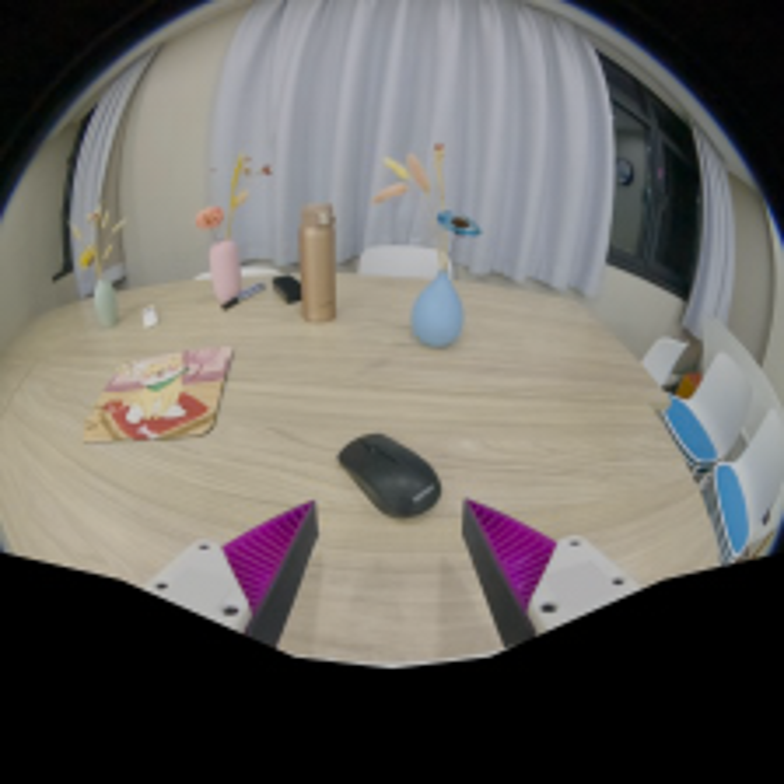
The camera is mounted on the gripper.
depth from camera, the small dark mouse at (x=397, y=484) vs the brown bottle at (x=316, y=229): closer
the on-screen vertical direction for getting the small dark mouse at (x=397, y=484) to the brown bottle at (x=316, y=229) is up
